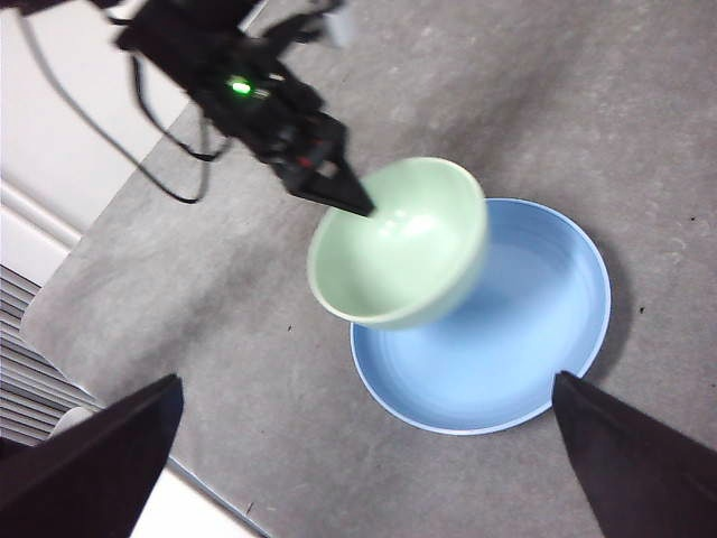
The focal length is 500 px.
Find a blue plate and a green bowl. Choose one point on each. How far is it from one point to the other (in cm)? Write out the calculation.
Blue plate: at (472, 372), depth ≈ 37.3 cm
Green bowl: at (397, 268), depth ≈ 40.6 cm
Gap in the image plane ≈ 9.4 cm
Depth gap = 40.6 - 37.3 = 3.3 cm
Distance = √(gap in the image plane² + depth gap²) = √(9.4² + 3.3²) = 10.0 cm
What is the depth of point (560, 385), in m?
0.117
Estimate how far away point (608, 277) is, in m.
0.370
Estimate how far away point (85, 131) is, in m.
1.223
